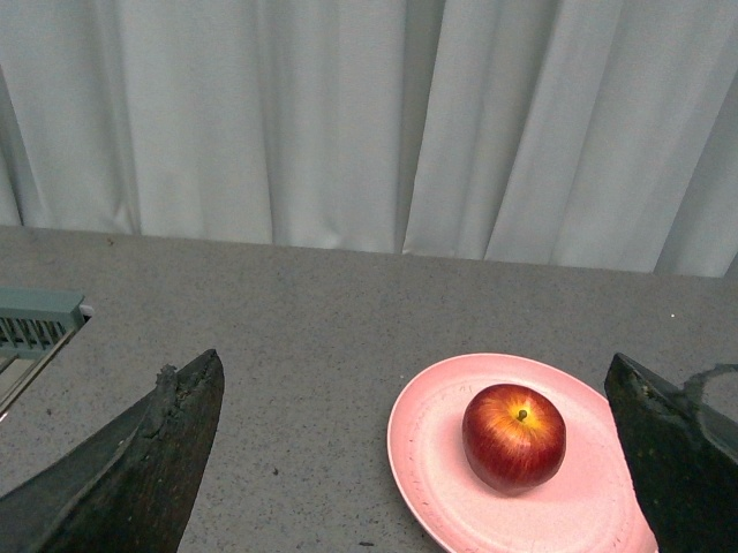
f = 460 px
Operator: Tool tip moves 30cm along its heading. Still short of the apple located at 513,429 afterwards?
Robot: no
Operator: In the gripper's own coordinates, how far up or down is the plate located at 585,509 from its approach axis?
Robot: down 0.277m
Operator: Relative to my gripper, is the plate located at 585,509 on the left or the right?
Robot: right
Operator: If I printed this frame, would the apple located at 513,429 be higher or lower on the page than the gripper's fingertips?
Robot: lower
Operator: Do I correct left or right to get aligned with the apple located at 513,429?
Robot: right
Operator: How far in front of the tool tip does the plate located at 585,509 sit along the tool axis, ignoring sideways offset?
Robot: 0.149m
